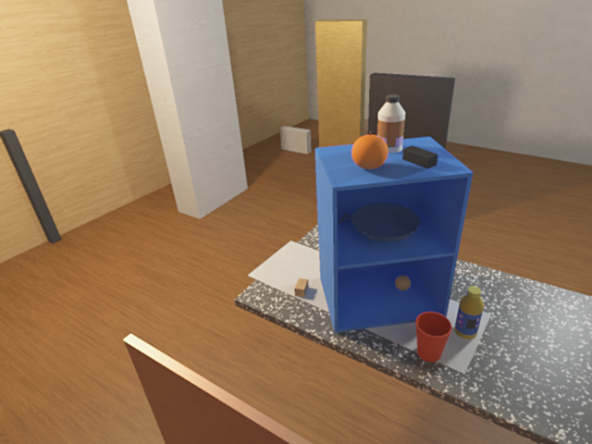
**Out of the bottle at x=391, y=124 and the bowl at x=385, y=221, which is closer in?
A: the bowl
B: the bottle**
B

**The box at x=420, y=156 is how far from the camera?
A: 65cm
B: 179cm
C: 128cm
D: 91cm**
D

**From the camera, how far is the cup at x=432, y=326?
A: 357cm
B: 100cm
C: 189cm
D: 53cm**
B

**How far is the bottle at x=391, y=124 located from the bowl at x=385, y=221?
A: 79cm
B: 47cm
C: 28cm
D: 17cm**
C

